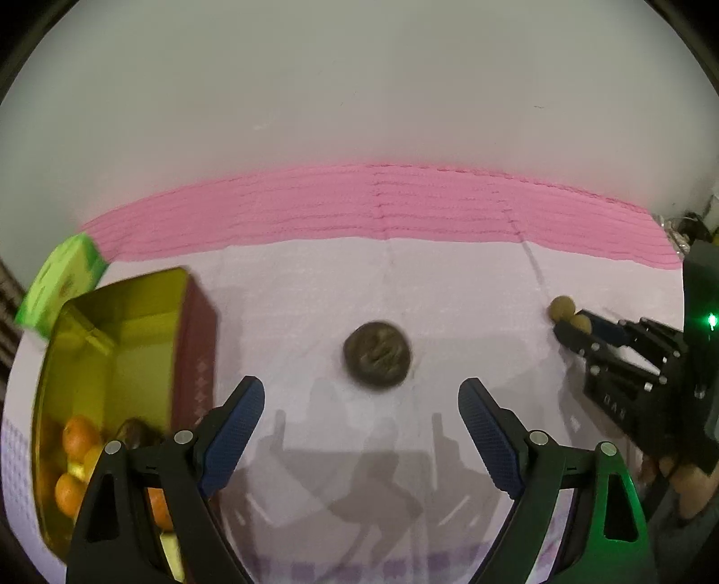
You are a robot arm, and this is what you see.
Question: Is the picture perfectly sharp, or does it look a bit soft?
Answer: It looks a bit soft and slightly blurry.

Question: How far is the point at [518, 197] located from the dark wrinkled fruit at [378, 352], in m? Reply in plain English.
Answer: roughly 0.296 m

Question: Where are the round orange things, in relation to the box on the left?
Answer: Inside the box

Question: what is distance of the dark wrinkled fruit at [378, 352] to the camera
[m] Reply in plain English.
Answer: Depth: 0.160 m.

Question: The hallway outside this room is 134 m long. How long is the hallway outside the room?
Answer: 134 m

Question: does the point at [430, 314] sit further than 0.41 m away from the lens
(Y/N)
Answer: N.

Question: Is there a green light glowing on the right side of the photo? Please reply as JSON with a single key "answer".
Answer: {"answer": "yes"}

